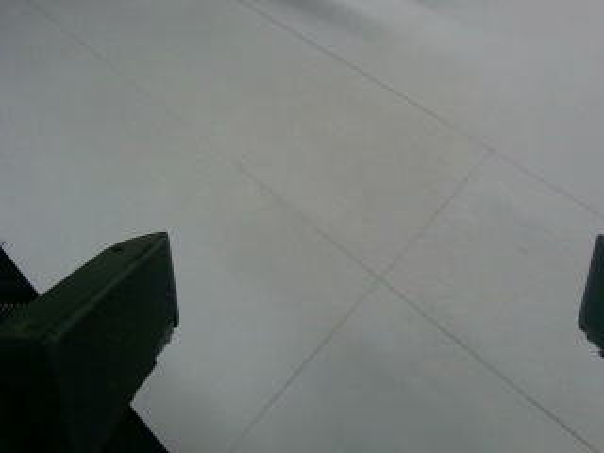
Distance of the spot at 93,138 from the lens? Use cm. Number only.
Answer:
24.3
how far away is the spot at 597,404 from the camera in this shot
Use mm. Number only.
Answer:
151
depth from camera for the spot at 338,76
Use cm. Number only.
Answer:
24.1
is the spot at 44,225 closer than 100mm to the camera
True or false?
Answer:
false
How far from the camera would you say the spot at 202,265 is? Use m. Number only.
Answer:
0.200
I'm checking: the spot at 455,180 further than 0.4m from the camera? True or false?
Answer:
false
